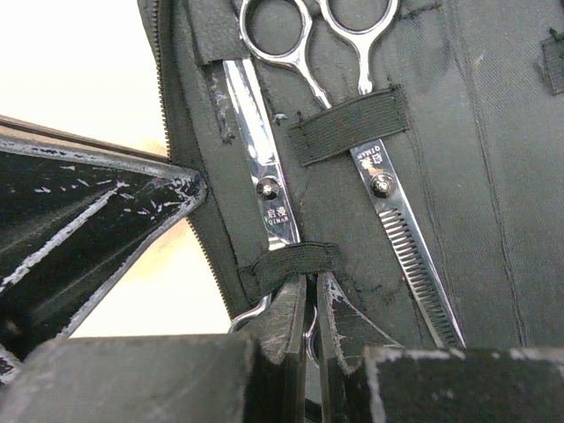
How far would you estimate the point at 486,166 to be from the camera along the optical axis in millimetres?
122

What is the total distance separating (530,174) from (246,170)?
3.92 inches

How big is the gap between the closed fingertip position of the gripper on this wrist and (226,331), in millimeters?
51

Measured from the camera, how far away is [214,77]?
5.73 inches

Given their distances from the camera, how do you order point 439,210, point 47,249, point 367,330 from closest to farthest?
point 367,330 → point 47,249 → point 439,210

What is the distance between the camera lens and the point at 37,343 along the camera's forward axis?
0.350 ft

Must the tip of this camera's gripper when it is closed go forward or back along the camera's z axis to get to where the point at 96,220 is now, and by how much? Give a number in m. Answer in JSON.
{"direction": "back", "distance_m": 0.028}

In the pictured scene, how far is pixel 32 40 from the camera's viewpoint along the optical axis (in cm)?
17.1

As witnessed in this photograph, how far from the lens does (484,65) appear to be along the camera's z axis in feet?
0.388

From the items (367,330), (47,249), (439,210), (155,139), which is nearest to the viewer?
(367,330)

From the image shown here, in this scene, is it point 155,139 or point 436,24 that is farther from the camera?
point 155,139

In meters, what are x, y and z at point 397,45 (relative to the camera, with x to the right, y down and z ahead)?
(0.039, -0.056, 0.126)

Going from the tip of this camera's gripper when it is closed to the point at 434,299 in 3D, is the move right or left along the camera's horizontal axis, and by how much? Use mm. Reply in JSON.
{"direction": "right", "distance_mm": 43}

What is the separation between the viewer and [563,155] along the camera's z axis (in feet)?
0.374

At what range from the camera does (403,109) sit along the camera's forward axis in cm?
12.7

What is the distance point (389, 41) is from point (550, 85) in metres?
0.053

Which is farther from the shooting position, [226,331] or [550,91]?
[226,331]

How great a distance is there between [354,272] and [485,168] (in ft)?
0.194

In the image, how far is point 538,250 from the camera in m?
0.120

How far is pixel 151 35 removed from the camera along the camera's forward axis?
0.501 ft

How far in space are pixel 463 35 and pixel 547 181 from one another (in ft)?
0.181

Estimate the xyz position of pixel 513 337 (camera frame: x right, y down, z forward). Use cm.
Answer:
(8.2, 4.5, 12.7)

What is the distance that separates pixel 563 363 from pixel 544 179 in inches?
4.31

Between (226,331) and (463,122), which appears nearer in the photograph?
(463,122)

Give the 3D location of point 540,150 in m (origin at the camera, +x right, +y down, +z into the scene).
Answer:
(0.084, -0.020, 0.116)

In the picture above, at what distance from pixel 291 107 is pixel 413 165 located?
0.049 metres

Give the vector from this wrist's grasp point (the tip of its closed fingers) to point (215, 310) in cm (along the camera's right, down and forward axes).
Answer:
(-4.2, 1.6, 2.5)
